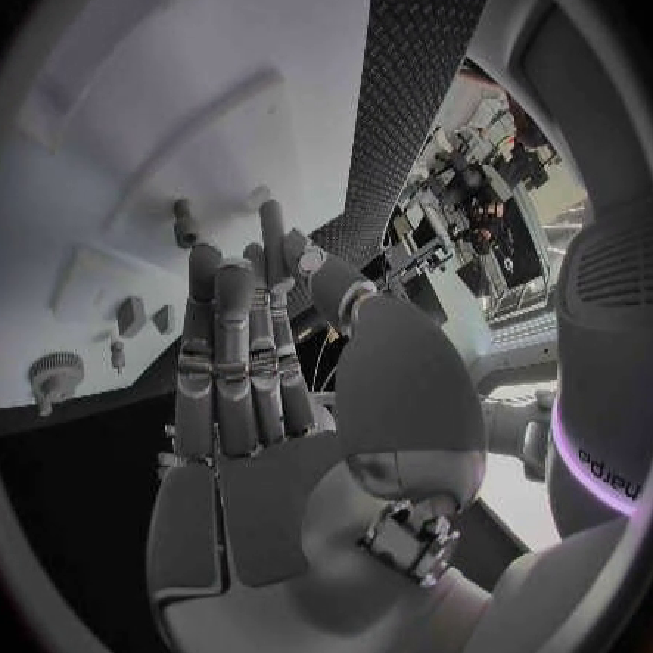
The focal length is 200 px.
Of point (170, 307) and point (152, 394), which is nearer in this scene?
point (170, 307)

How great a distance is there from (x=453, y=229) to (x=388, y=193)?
2.496m

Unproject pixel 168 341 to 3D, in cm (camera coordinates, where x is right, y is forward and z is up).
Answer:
(-20.6, 20.9, -1.7)

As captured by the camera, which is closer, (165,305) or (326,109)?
(326,109)

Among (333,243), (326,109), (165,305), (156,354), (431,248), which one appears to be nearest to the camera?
(326,109)

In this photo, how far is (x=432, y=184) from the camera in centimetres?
186.9

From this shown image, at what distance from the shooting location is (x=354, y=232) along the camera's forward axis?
1.032 ft

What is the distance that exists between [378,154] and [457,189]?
2516 mm

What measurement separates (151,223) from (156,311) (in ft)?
0.293

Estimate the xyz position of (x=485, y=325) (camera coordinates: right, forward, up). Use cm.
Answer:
(295.6, 298.9, -0.1)

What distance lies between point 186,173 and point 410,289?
1378mm

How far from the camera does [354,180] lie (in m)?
0.185

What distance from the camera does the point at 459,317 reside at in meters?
3.145

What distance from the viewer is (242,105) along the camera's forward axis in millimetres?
63

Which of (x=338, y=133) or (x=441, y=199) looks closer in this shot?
(x=338, y=133)

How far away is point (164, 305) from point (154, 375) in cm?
20.9

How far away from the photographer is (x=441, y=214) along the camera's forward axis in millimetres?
2270

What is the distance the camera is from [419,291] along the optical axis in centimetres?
124.5

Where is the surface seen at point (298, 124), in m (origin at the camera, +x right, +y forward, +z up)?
(-0.016, 0.092, 0.095)

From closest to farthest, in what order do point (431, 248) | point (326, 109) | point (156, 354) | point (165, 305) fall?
1. point (326, 109)
2. point (165, 305)
3. point (156, 354)
4. point (431, 248)

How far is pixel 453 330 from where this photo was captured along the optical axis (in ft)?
10.724

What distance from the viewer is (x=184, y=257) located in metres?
0.122

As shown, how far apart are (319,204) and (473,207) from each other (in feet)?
9.103
